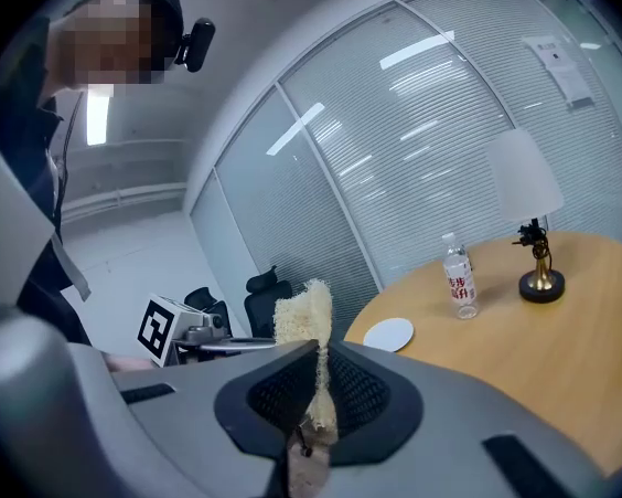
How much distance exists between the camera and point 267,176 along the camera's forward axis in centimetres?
128.1

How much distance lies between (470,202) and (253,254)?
5.579ft

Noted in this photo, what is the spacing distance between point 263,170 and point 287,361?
145.8cm

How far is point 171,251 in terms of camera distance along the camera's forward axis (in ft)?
6.614

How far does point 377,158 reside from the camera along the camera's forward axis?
83.2cm

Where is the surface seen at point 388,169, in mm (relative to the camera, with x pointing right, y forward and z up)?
(419, 816, 443)

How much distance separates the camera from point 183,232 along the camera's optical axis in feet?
7.207

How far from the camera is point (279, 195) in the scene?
126.5cm

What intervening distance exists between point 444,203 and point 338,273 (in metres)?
0.793

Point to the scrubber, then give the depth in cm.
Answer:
[303, 321], 11.1 cm

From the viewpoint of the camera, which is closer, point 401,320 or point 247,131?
point 401,320

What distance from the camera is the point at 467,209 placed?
0.628 m

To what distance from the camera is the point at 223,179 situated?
160.4 centimetres

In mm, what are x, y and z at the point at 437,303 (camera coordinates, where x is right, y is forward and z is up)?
(403, 432, -171)

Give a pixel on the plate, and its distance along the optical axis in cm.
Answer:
(390, 335), 41.5 cm

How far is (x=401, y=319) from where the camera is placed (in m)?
0.447

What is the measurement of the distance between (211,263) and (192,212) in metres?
0.800

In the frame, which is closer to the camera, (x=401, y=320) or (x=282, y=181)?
(x=401, y=320)

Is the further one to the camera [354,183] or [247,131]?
[247,131]
